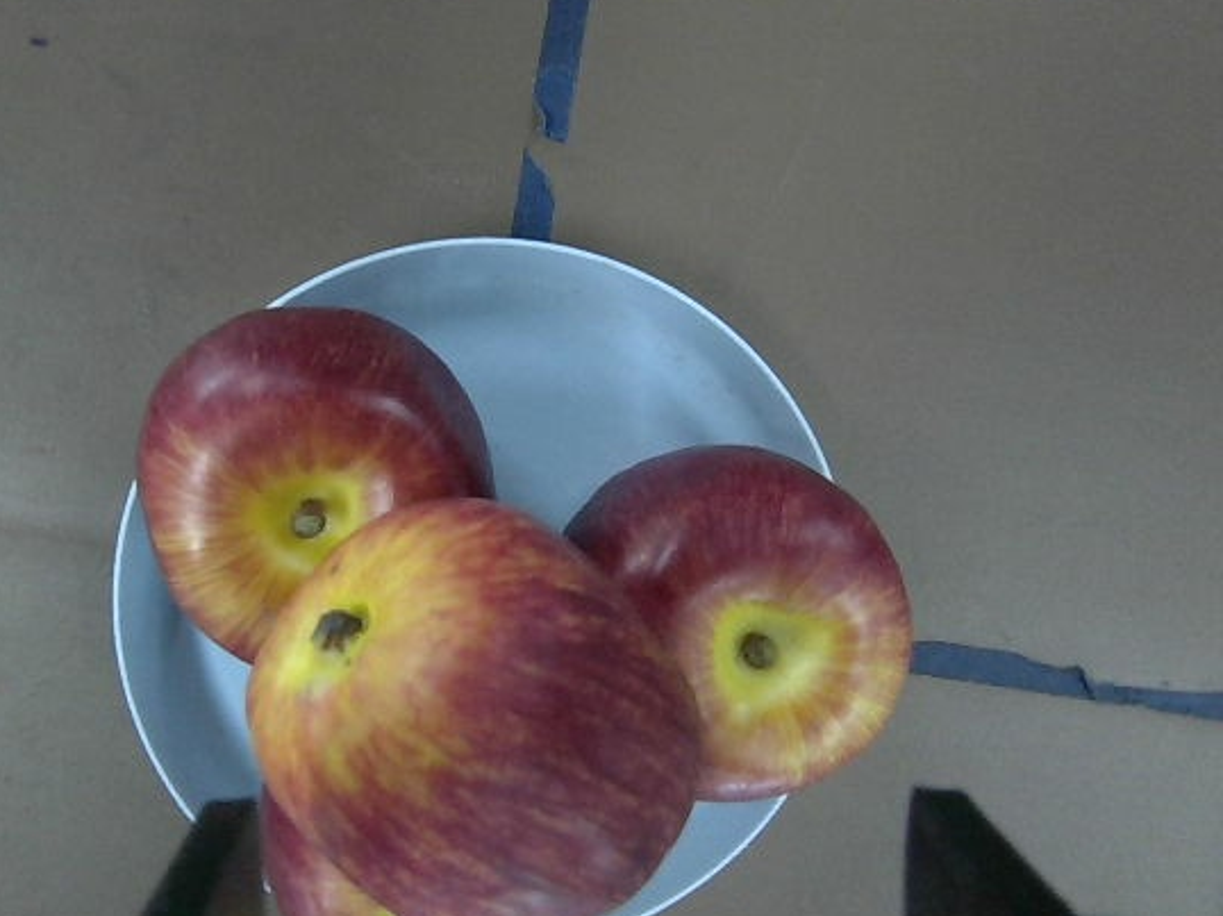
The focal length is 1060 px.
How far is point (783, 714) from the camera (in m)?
0.22
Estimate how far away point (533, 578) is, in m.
0.16
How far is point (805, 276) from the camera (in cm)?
27.3
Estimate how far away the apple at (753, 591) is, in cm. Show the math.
Actual size ~ 7.2 cm
Endpoints: (682, 451), (840, 763)
Size in pixels = sqrt((840 - 682)**2 + (763 - 451)**2) = 350 px
Depth = focal length * actual size / size in pixels = 1060 * 7.2 / 350 = 21.8 cm
